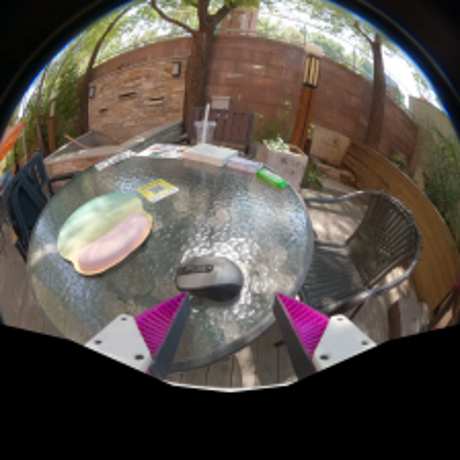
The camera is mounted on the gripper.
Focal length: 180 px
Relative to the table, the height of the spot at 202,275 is 0.027m.
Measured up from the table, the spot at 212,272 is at 0.031m.
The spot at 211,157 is 0.028m above the table.
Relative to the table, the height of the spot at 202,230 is 0.000m.
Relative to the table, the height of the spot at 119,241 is 0.022m.
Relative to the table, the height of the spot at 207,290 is 0.019m.
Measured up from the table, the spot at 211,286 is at 0.024m.
